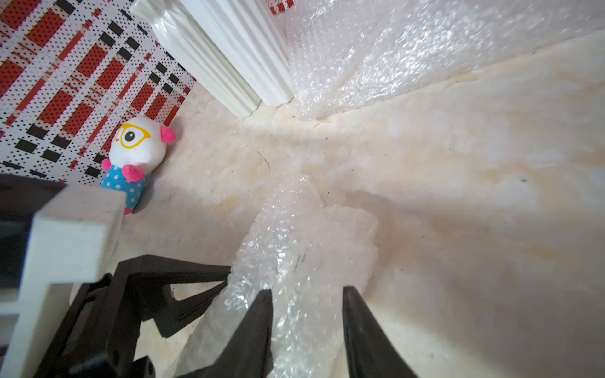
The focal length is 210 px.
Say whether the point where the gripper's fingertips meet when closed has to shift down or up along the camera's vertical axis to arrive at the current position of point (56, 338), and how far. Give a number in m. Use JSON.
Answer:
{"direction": "down", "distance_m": 0.022}

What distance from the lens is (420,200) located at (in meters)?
0.187

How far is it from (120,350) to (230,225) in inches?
7.16

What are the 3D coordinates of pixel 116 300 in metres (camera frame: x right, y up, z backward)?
(-0.111, -0.062, -0.124)

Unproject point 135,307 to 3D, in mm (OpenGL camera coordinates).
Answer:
(-112, -75, -140)

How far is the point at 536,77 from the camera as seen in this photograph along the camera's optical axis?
0.181m

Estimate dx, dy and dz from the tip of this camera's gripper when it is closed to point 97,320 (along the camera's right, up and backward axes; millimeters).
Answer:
(-112, -17, -18)

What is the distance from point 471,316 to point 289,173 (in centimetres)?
21.1

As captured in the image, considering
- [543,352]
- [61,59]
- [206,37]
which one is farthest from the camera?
[61,59]

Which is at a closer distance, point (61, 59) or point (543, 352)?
point (543, 352)

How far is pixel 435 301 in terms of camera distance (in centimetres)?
15.6

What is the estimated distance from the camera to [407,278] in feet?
0.558

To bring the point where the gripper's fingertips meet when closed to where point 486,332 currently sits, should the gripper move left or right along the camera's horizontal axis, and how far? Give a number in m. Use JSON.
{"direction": "right", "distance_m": 0.118}

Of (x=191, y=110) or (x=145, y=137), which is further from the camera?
(x=191, y=110)

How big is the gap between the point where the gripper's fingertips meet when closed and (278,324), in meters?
0.051

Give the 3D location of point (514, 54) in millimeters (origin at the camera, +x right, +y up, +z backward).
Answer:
(192, 112, -193)

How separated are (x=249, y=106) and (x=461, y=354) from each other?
379 mm

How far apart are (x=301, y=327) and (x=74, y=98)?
0.606 m

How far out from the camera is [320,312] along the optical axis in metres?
0.138

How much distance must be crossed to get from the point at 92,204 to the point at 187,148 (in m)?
0.398

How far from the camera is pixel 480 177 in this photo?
0.172 metres

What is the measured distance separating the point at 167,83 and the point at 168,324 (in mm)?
583

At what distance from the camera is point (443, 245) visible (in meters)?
0.167

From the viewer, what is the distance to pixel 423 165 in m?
0.197

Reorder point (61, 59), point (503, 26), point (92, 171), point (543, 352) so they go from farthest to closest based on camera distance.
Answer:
point (92, 171) > point (61, 59) > point (503, 26) > point (543, 352)

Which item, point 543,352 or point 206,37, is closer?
point 543,352

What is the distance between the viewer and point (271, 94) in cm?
32.4
